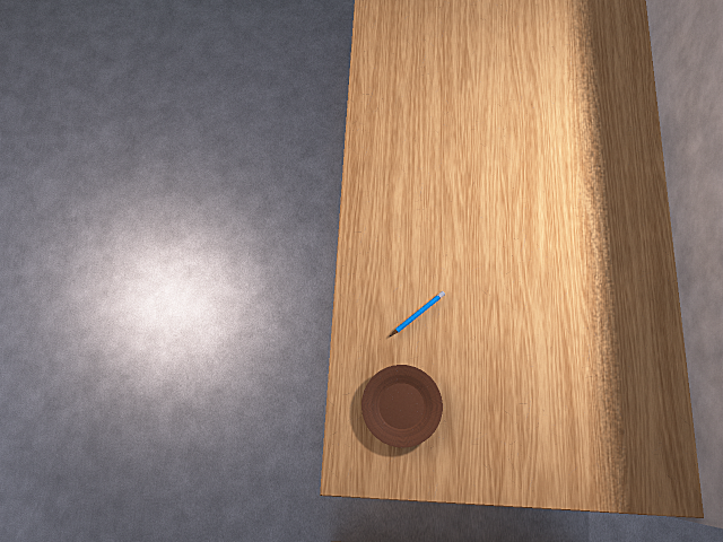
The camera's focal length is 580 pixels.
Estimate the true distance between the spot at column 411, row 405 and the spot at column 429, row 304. About 200 millimeters.
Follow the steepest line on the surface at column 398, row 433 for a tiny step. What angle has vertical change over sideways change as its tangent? About 24°.
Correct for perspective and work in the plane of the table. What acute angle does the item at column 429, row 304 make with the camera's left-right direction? About 39°.
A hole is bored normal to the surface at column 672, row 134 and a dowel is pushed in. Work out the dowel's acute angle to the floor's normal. About 90°.
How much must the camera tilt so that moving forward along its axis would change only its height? About 17°.
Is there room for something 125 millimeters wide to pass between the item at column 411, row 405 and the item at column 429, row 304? No.
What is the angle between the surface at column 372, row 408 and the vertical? About 66°.
